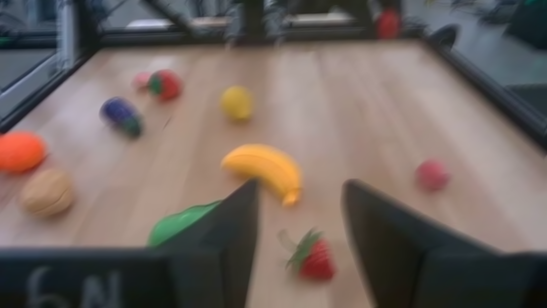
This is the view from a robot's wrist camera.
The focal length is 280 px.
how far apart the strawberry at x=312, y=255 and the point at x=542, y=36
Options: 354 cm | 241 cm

354 cm

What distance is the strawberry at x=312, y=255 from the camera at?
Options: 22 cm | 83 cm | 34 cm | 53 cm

22 cm

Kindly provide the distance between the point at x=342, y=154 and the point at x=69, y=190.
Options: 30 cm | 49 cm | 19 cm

30 cm

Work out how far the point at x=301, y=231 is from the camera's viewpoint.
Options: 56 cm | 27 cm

27 cm

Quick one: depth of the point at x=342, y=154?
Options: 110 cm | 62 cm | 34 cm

34 cm

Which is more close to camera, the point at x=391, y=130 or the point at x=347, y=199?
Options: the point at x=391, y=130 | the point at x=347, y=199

the point at x=347, y=199

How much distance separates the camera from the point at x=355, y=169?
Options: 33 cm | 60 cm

33 cm

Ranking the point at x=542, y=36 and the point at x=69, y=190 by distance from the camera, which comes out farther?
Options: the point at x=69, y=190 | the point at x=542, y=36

the point at x=542, y=36

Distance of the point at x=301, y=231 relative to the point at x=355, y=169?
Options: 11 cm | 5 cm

11 cm

